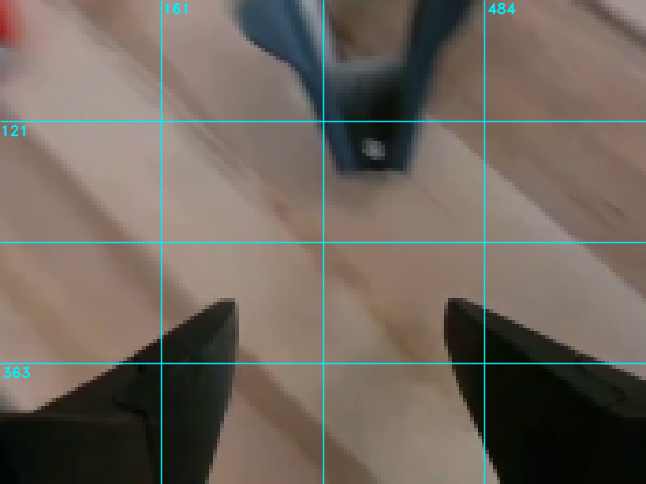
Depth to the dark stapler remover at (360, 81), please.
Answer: 10.0 centimetres
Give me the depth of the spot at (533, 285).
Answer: 11.6 centimetres
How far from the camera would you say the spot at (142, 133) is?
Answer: 14.0 centimetres
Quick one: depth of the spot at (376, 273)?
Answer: 12.7 centimetres
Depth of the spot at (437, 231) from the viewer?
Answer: 12.0 centimetres
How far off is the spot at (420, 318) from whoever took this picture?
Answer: 12.5 centimetres
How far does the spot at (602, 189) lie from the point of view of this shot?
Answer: 10.9 centimetres
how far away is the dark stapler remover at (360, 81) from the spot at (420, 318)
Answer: 6.6 centimetres
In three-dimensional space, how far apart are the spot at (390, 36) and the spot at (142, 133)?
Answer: 8.3 centimetres
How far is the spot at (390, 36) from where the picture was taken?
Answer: 11.6 centimetres
